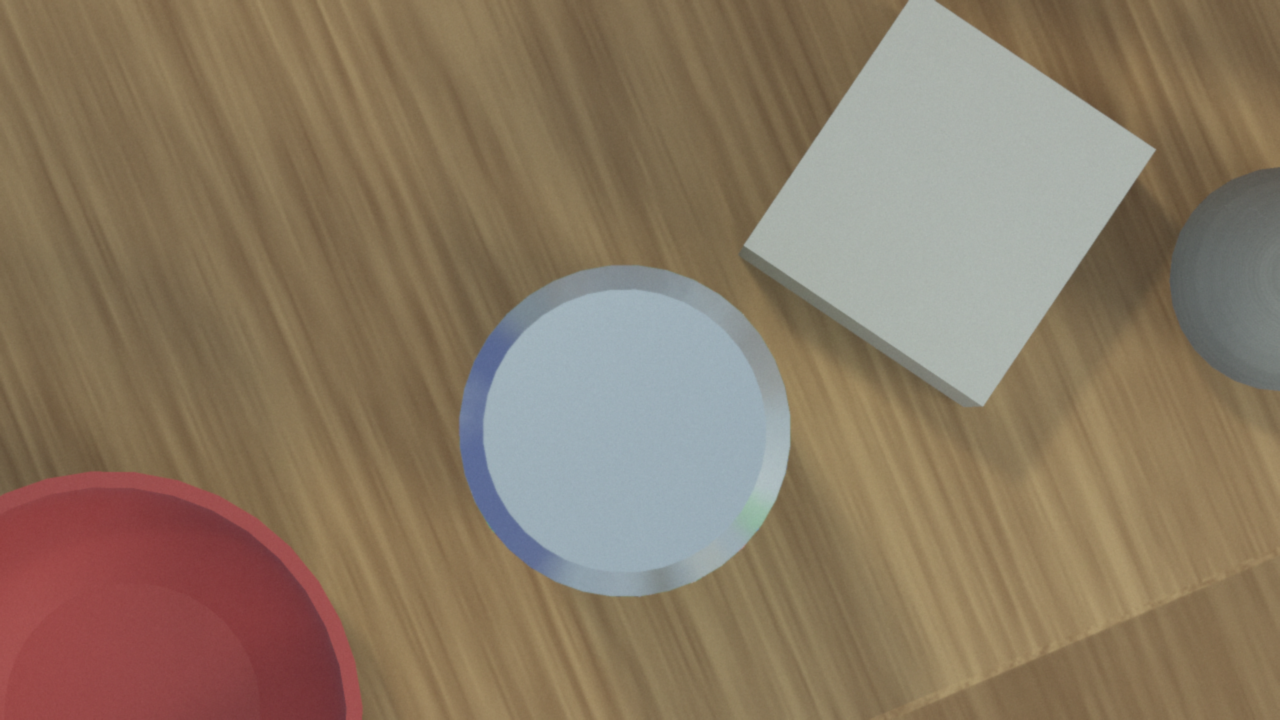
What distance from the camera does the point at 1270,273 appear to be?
2.132 ft

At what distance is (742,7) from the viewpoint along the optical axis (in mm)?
693

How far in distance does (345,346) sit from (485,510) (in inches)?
5.43

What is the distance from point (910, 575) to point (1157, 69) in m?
0.11

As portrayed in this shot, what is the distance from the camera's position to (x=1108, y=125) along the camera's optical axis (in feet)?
2.14

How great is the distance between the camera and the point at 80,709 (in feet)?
2.25

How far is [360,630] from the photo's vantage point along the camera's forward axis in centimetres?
69.1

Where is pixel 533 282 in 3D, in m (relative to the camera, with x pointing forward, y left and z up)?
(0.692, 0.021, 0.015)

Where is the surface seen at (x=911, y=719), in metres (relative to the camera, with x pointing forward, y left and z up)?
(1.349, -0.104, -0.138)

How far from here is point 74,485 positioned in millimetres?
657

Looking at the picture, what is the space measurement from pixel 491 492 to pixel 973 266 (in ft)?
0.43

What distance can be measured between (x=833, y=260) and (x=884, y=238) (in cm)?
1.0

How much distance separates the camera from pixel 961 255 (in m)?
0.65

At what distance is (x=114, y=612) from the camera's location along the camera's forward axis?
0.69 m
